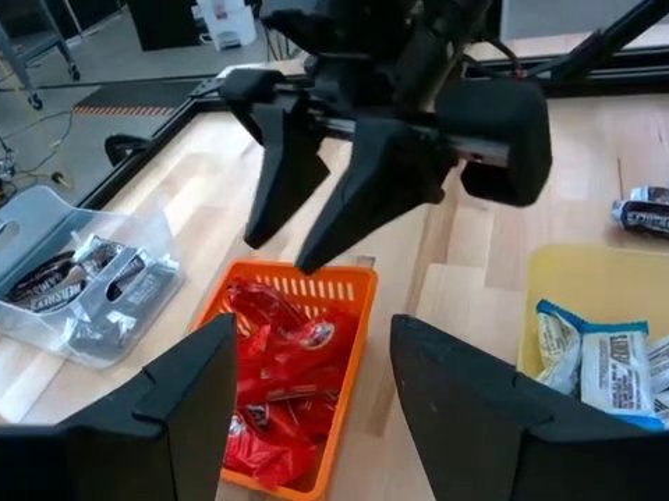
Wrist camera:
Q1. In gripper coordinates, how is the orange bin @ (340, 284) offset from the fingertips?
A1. 3.5 centimetres right / 7.2 centimetres down / 19.3 centimetres forward

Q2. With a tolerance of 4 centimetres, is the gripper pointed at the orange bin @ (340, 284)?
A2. No

